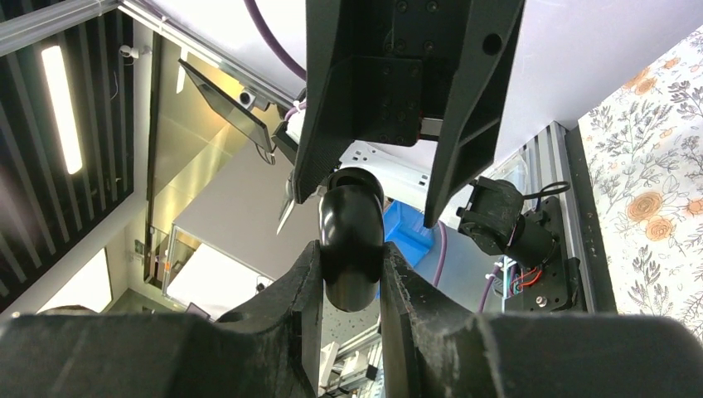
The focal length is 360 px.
Is it the case that the surface at <625, 261> is closer to the camera than the surface at <415, 284>? No
Hey, which is nearer the camera, the surface at <365, 203> or the surface at <598, 46>? The surface at <365, 203>
What is the distance between the camera and the surface at <156, 102>? Give it in mm. 3183 millimetres
From where this photo was taken, how far away is the surface at <589, 145>? Give it in mm. 564 millimetres
Distance of the surface at <391, 123> from the lens? Give it in mm. 211 millimetres
